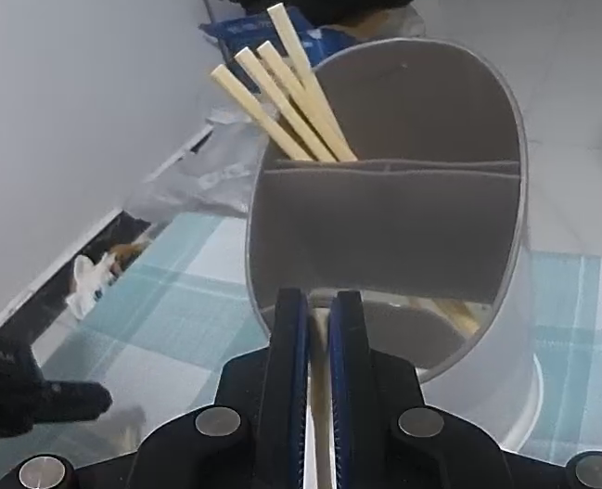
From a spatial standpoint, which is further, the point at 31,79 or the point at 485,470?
the point at 31,79

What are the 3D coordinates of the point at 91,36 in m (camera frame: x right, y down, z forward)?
(-0.452, -0.428, 1.101)

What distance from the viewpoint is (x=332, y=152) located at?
240 mm

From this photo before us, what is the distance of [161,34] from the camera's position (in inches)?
49.66

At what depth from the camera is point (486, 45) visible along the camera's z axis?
5.281 feet

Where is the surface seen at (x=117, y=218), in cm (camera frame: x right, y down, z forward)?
(-41.0, -5.0, 123.6)

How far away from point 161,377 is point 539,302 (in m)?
0.24

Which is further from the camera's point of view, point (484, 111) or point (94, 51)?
point (94, 51)

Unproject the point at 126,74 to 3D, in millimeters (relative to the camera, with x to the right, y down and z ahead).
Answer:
(-393, -369, 1197)

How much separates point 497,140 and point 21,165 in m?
1.04

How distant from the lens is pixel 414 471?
79mm

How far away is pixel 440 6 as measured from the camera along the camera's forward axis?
1.97 meters

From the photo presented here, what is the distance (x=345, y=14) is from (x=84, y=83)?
0.64 meters

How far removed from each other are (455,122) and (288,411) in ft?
0.53

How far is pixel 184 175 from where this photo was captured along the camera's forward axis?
1.15m

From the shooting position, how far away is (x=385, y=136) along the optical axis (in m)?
0.24

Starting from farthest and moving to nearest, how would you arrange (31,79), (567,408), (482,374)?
(31,79)
(567,408)
(482,374)

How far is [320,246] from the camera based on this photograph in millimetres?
248

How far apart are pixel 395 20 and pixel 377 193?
4.776ft

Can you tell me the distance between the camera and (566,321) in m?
0.31

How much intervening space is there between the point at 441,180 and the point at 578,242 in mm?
830

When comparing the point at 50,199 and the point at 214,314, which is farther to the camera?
the point at 50,199

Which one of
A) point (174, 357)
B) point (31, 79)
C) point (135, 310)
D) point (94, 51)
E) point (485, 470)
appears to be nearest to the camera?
point (485, 470)
